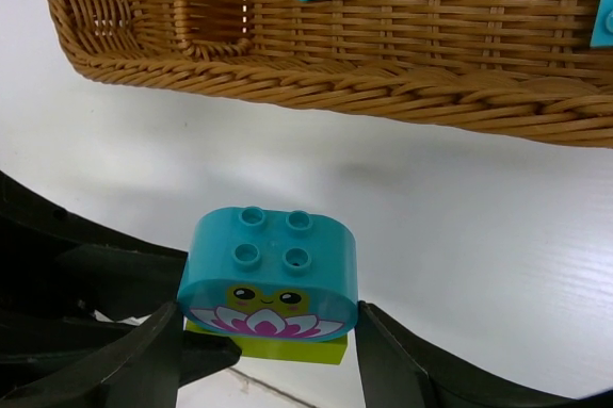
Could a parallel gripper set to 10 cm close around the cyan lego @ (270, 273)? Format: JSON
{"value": true}
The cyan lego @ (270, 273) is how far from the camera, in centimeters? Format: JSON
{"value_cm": 13.4}
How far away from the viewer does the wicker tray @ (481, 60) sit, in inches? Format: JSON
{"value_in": 7.4}
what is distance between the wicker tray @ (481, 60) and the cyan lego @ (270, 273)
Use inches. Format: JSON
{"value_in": 5.7}
